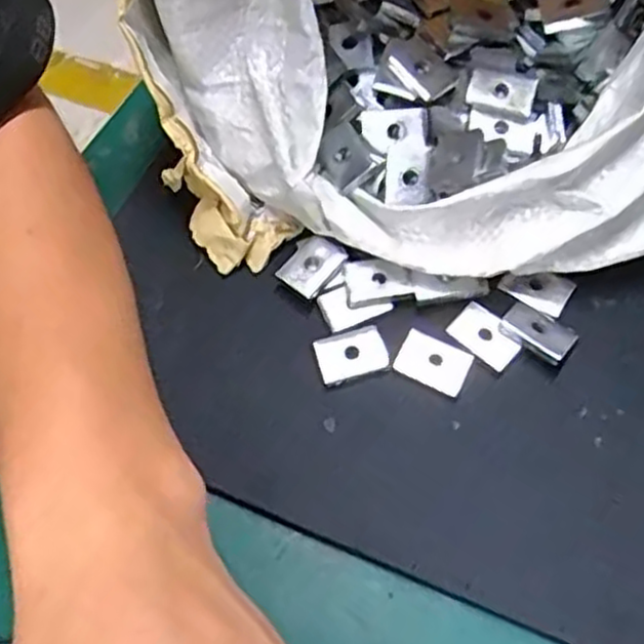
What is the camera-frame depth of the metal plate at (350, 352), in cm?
31.7
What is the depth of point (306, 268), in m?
0.331
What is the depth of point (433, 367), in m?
0.310
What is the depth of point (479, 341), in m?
0.314
